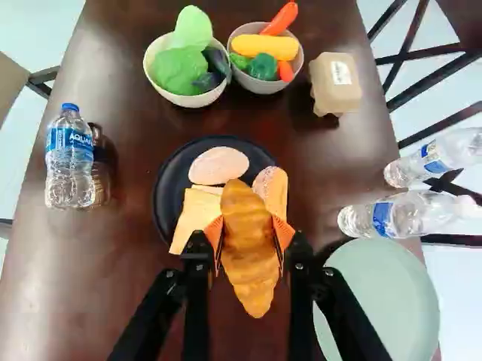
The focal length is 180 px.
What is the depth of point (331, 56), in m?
0.394
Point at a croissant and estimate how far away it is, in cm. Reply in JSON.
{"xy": [251, 260], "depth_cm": 16.9}
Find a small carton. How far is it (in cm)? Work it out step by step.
Pixel: (336, 82)
Edge pixels: (311, 86), (359, 82)
Size in pixels = √((359 − 311)² + (86 − 82)²) = 48 px
Physical size ≈ 10.0 cm
Distance from the camera = focal length × physical size ÷ size in pixels = 180 × 10.0 ÷ 48 = 37.5 cm
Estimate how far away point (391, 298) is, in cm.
33.8
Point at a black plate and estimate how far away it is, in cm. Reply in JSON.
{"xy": [166, 192], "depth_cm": 33.5}
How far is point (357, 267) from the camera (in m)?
0.344
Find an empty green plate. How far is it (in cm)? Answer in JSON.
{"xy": [384, 301], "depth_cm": 33.6}
